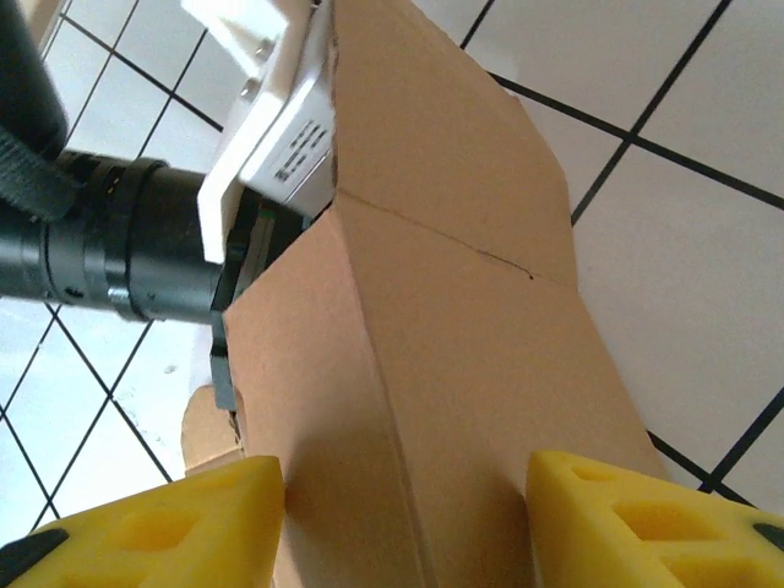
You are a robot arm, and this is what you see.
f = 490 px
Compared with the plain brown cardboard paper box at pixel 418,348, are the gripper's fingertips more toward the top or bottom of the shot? Bottom
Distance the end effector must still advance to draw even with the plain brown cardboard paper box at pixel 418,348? 1.2 centimeters
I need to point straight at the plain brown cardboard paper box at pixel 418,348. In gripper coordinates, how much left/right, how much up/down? 0.3 centimeters right / 2.2 centimeters up
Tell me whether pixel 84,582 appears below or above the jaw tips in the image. Below
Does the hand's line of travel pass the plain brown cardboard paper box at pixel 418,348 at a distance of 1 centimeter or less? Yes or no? No
